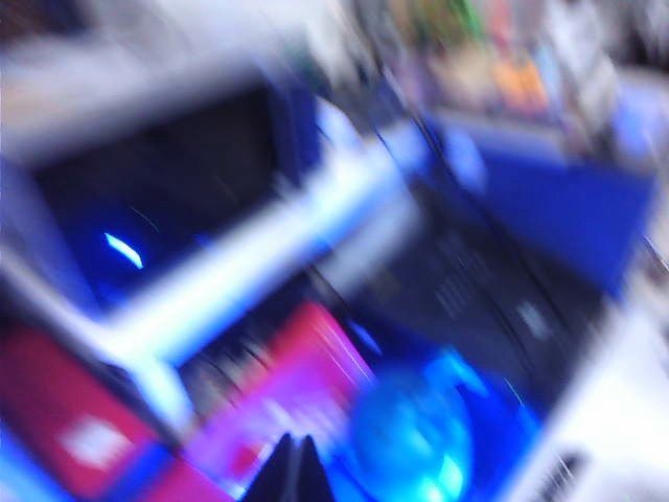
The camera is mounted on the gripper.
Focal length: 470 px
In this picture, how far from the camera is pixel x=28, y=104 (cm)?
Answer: around 50.3 centimetres
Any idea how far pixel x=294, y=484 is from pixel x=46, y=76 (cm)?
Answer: around 64.1 centimetres
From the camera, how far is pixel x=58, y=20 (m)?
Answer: around 0.803 metres
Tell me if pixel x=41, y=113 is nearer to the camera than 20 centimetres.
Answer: no
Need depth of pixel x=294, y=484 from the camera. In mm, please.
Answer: around 81 millimetres
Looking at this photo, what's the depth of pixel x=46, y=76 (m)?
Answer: around 0.563 metres
